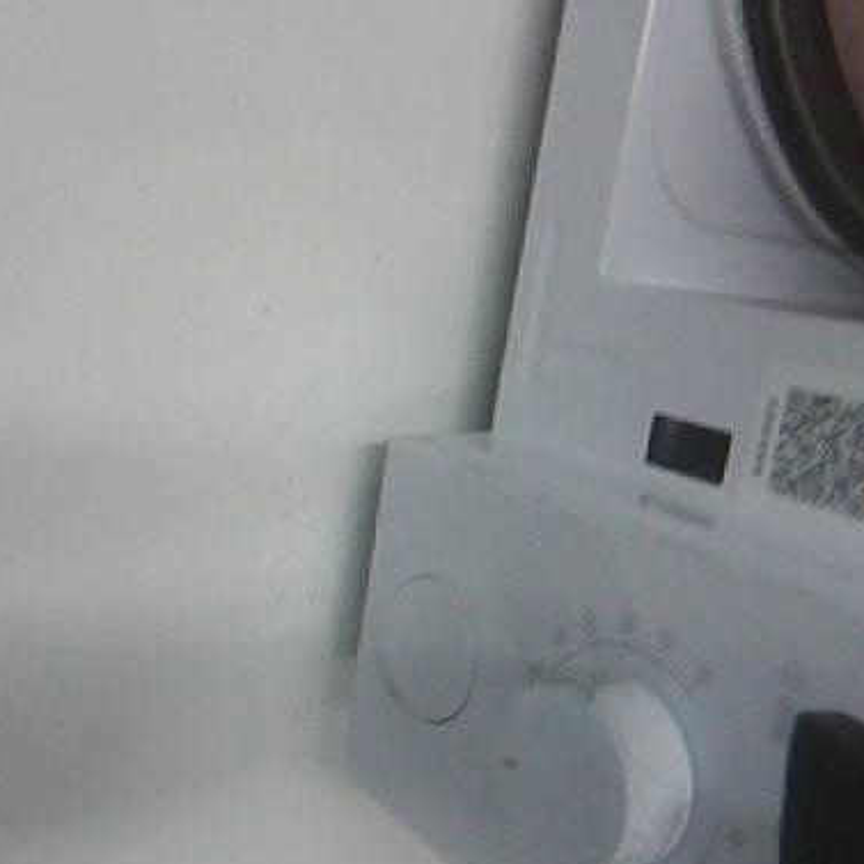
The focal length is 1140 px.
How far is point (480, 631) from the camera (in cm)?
26.2
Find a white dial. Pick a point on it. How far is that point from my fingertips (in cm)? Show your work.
Where the fingertips would meet: at (342, 805), depth ≈ 12.0 cm
White dial: at (626, 778), depth ≈ 20.8 cm
Forward = object depth - fingertip depth = 20.8 - 12.0 = 8.8 cm
Right of the fingertips ≈ 5.2 cm
Down from the fingertips ≈ 1.8 cm
Total distance = √(forward² + right² + down²) = √(8.8² + 5.2² + 1.8²) = 10.4 cm
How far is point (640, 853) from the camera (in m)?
0.214
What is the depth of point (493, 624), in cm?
25.8
